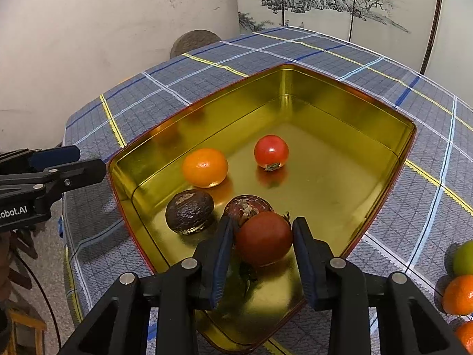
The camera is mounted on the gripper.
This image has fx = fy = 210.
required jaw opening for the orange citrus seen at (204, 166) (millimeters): 39
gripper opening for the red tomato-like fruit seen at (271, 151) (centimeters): 3.0
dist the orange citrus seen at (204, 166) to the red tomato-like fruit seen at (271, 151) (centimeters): 5.7
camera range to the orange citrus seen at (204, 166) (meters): 0.166
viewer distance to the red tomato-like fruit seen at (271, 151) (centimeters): 17.9
